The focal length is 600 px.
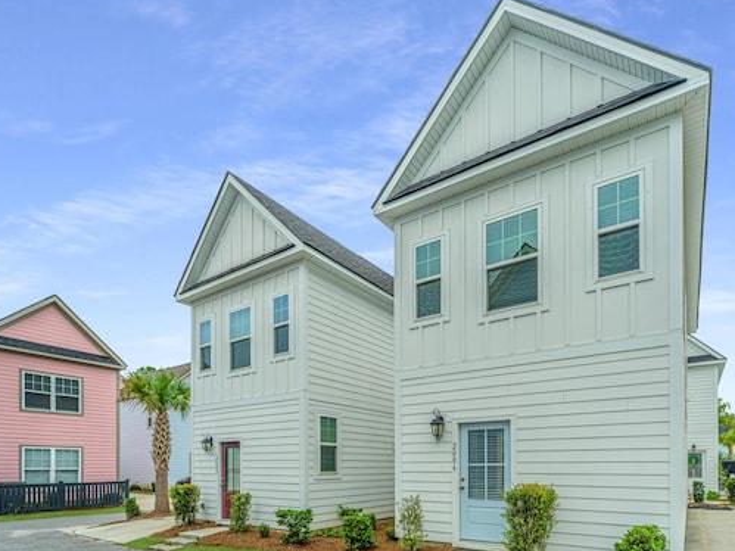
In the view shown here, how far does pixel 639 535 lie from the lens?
24.3 feet

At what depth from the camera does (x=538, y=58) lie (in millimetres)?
10202

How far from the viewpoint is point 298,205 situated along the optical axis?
18590mm

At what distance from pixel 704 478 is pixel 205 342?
21.1m

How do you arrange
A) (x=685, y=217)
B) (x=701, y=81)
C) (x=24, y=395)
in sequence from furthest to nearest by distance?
1. (x=24, y=395)
2. (x=685, y=217)
3. (x=701, y=81)

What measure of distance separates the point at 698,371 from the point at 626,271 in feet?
65.4

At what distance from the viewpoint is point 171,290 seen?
17.3m

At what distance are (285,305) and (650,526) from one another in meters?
8.96

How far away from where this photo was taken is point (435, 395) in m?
10.6

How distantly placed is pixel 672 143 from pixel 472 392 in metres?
4.93

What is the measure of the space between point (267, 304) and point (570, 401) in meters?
8.05

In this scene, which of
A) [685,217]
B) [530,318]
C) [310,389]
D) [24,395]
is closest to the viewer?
[530,318]

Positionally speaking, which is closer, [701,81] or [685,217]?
[701,81]

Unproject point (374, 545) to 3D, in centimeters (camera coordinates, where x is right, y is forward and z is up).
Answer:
(14, 1062, -479)

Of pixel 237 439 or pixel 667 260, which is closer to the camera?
pixel 667 260

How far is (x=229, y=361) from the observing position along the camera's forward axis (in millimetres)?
15536

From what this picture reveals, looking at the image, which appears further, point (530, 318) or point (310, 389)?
point (310, 389)

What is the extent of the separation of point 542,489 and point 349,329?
294 inches

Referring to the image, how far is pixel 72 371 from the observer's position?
25992 millimetres

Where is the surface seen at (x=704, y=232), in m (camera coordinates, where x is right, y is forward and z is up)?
(7.61, 13.11, 0.98)

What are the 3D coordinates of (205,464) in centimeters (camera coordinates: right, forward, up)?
(-411, 1558, -483)

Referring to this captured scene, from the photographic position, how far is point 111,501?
23.9 m

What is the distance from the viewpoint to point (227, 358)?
15.6 meters
